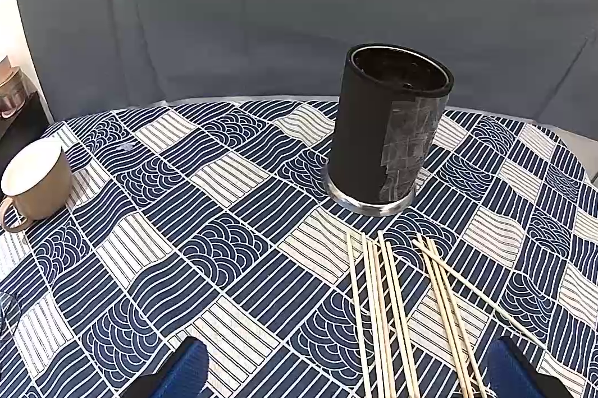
Q1. if the fingers only open to 50mm, is the tall black cylindrical holder at (395,91) too wide for them?
A1. Yes.

Q2. what move in the camera's directions, left/right, up/down and forward/back, gets the tall black cylindrical holder at (395,91) to where the chopstick at (361,337) is? Give it in mm. Roughly is fine.
A2. 28mm to the left / 215mm down / 33mm forward.

